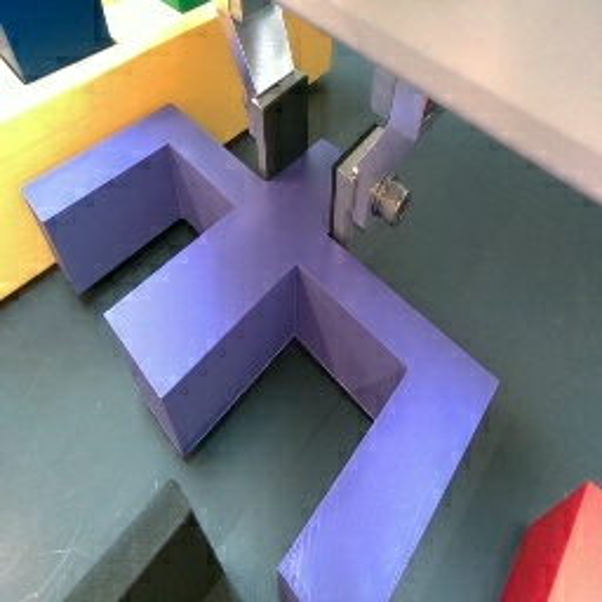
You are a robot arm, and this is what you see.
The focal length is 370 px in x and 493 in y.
distance from camera to pixel (527, 325)?

6.0 inches

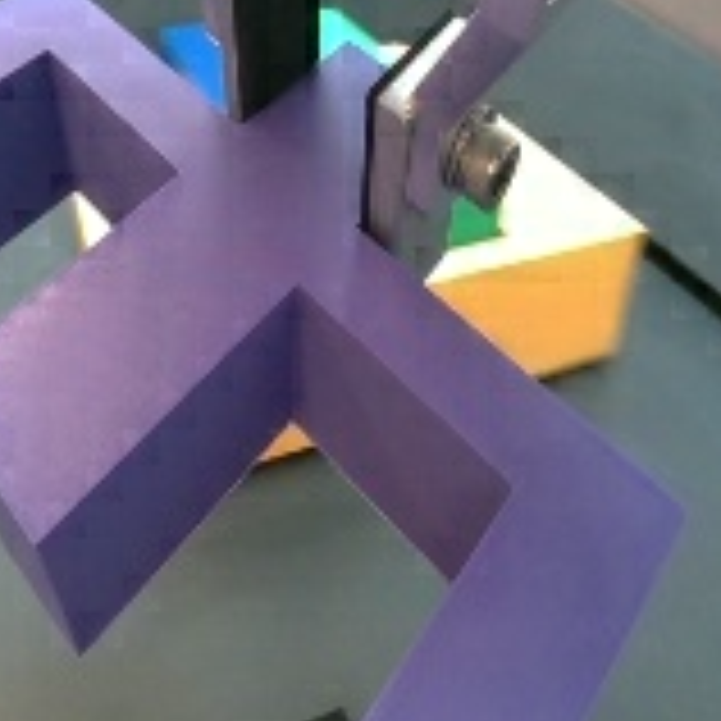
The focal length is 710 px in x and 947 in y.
distance from camera to pixel (636, 353)?

14.3 inches

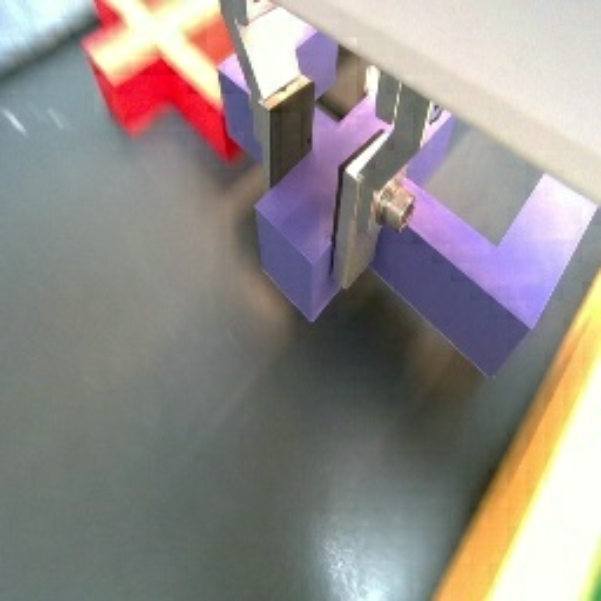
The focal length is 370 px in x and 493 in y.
distance from camera to pixel (62, 421)?

6.3 inches

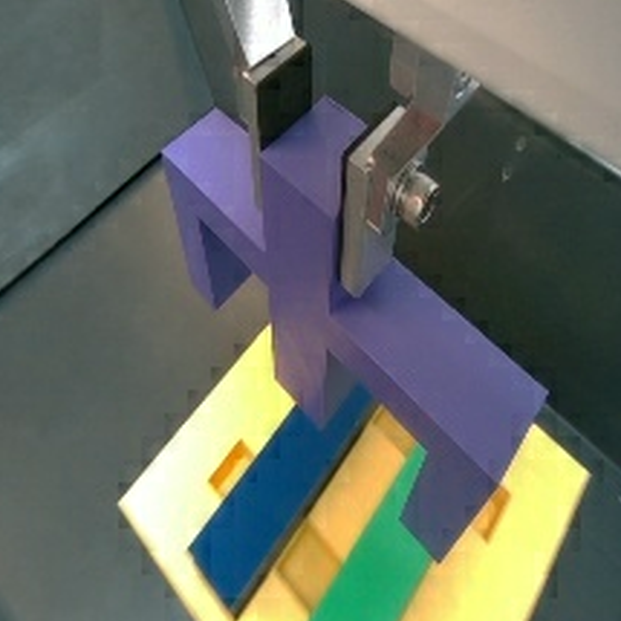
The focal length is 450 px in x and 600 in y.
distance from camera to pixel (437, 610)?

10.9 inches

